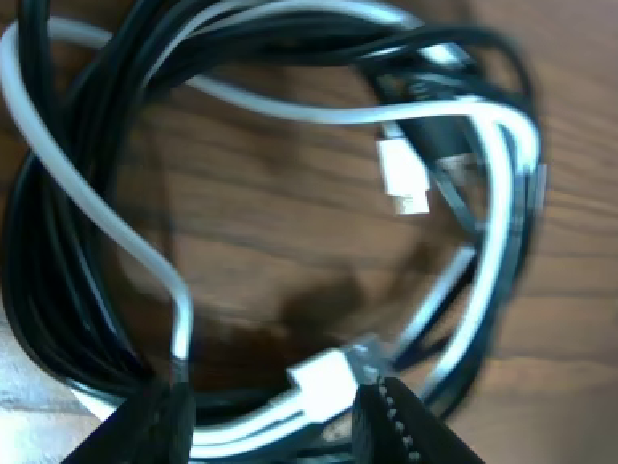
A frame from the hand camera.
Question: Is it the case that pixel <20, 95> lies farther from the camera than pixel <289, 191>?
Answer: no

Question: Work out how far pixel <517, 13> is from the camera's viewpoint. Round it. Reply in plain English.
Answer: I'd estimate 7 inches.

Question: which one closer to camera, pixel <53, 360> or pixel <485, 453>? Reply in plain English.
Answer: Pixel <53, 360>, I think.

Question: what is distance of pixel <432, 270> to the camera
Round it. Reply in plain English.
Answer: About 7 inches from the camera.

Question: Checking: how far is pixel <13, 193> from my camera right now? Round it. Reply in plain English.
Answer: 4 inches or so.

